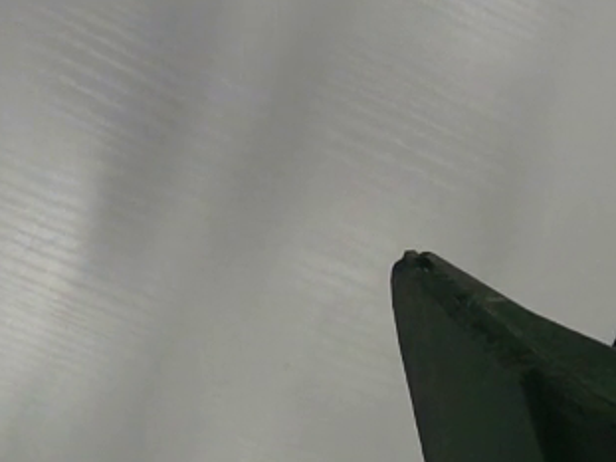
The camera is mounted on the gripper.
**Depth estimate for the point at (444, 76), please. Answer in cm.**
The depth is 26.7cm.

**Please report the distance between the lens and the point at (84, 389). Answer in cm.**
The depth is 26.7cm.

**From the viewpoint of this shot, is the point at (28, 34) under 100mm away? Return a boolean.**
False

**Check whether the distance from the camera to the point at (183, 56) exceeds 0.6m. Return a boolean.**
False

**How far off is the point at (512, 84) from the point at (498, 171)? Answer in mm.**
Just about 30mm.

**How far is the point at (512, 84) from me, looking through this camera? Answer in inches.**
10.7in from the camera.

